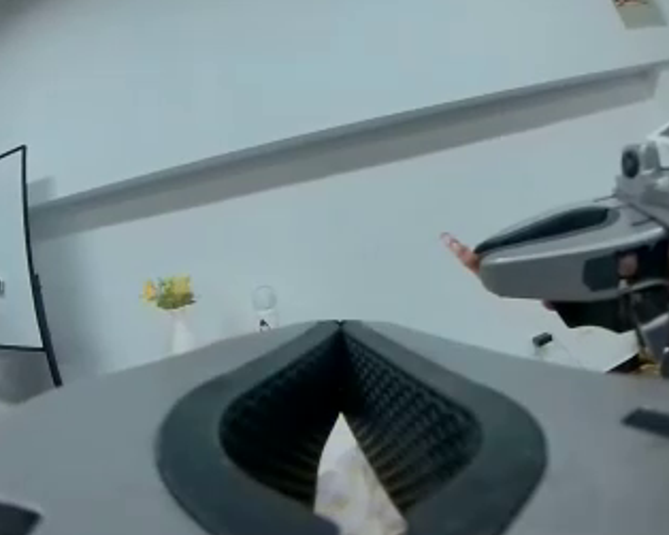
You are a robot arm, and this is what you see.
[INFO] distance camera to point column 463, row 325: 4.4 feet.
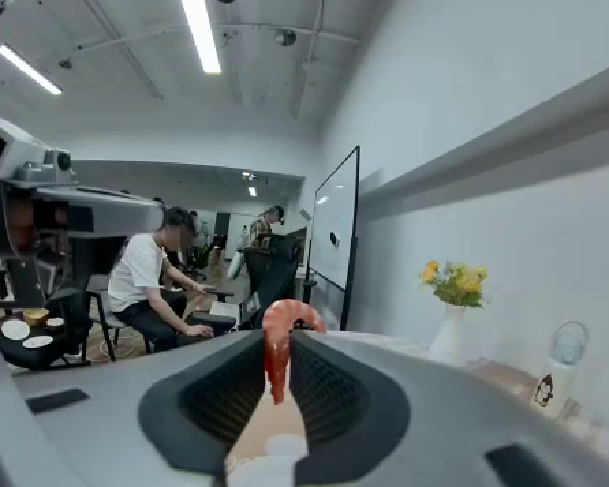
[INFO] distance camera to point column 376, row 183: 4.2 feet.
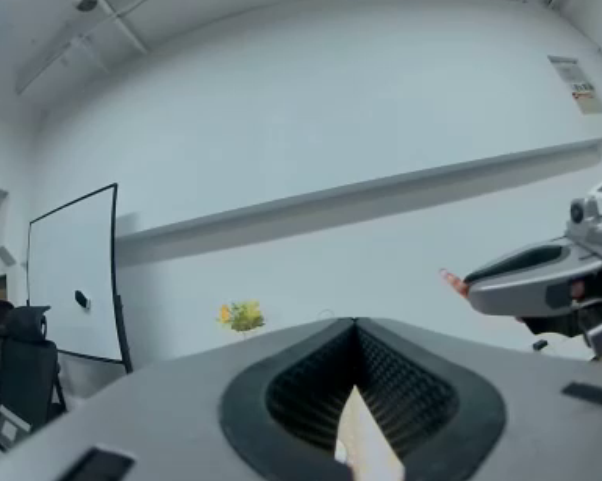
[INFO] distance camera to point column 172, row 149: 4.2 feet.
